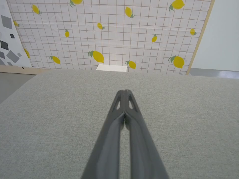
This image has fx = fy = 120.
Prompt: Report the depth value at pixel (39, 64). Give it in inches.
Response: 40.1 in

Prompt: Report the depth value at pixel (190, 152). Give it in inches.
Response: 7.7 in

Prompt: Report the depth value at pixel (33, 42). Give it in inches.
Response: 35.5 in

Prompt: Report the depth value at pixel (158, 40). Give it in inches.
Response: 32.2 in

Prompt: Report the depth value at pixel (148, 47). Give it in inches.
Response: 33.6 in

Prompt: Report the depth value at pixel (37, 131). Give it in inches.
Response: 9.1 in

